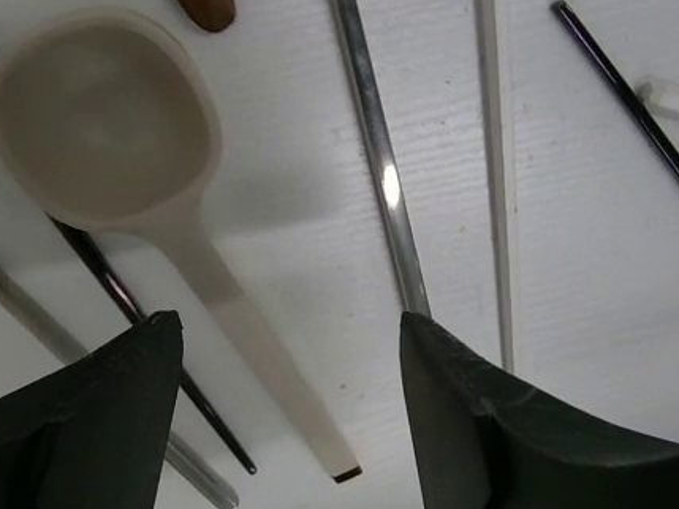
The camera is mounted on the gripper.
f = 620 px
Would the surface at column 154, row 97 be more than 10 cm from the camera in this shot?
Yes.
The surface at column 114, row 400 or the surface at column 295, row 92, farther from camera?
That's the surface at column 295, row 92.
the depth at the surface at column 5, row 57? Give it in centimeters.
Estimated at 13 cm.
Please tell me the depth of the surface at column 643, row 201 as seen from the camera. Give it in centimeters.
It's about 20 cm away.
